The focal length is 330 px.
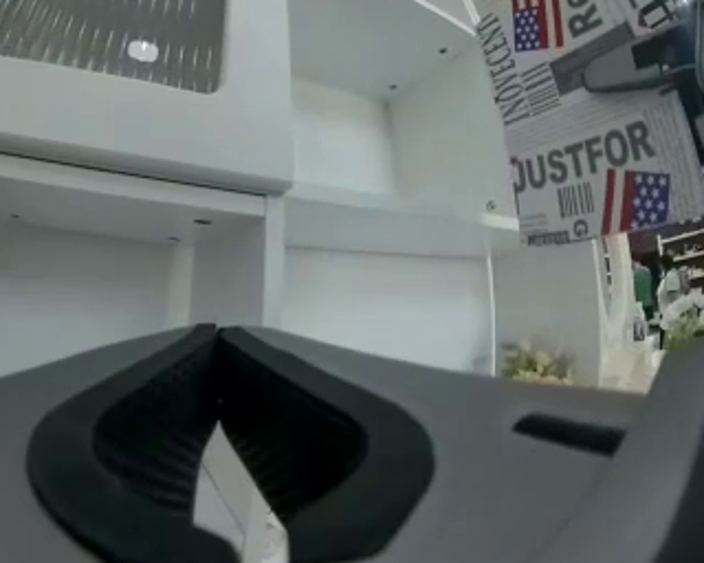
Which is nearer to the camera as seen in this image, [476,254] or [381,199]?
[381,199]

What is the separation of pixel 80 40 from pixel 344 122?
51.9 centimetres

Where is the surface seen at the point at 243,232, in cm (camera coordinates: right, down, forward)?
(-8.7, -3.8, 26.4)

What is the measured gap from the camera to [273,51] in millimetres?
220

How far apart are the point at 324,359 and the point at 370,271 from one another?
0.525 meters

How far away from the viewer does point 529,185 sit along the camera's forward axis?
0.332 metres

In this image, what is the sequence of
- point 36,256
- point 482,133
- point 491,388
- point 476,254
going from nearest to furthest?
point 491,388, point 36,256, point 482,133, point 476,254

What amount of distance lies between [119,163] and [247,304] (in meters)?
0.141

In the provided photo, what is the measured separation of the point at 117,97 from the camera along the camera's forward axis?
148mm

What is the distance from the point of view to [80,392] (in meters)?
0.060

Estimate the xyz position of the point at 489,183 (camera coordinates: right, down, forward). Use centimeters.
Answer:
(22.0, -13.9, 52.9)

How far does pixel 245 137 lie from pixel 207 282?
0.632 ft

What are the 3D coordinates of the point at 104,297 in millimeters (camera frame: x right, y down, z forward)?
(-293, 40, 343)

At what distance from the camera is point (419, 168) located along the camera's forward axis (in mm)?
633

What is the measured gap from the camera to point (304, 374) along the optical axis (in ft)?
0.291

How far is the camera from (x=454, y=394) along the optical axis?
0.274ft

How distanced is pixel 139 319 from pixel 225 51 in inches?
13.37

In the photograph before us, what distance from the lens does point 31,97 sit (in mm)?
113

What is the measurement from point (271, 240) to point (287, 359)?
152 mm

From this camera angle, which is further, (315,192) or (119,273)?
(119,273)

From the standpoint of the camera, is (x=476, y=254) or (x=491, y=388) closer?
(x=491, y=388)

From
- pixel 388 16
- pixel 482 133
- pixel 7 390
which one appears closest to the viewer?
pixel 7 390

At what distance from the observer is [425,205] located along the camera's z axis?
0.345 metres
